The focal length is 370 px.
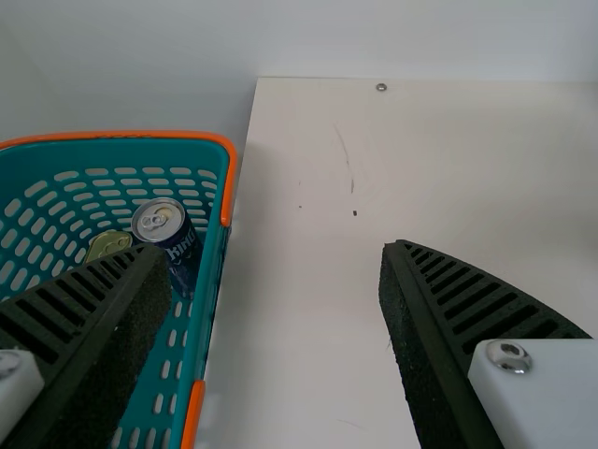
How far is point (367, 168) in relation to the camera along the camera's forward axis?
0.416 m

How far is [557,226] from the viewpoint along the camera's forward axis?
1.207 ft

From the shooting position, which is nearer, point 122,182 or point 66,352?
point 66,352

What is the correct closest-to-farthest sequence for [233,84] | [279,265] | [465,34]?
1. [279,265]
2. [465,34]
3. [233,84]

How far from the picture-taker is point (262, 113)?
1.537ft

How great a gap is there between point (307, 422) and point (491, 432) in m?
0.254

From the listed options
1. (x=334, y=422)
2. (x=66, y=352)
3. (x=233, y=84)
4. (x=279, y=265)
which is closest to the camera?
(x=66, y=352)

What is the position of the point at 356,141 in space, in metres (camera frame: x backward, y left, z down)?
(-0.438, -0.069, -0.093)

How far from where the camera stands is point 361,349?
31.0cm

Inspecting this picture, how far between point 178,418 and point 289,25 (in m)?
0.428

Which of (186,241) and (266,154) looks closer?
(186,241)

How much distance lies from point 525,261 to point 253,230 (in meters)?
0.269

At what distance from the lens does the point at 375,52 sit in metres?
0.469

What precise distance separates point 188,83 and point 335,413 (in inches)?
18.11

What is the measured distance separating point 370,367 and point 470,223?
182mm

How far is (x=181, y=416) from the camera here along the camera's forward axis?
225mm

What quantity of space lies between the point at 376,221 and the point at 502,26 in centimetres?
29.0

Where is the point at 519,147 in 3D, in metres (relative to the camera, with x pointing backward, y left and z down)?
(-0.426, -0.260, -0.084)

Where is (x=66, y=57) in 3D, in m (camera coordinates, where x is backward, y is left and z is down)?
(-0.494, 0.318, -0.221)

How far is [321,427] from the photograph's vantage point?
0.916ft

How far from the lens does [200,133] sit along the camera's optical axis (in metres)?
0.392

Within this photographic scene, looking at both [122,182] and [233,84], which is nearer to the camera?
[122,182]

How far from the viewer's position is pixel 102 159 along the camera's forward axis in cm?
42.0
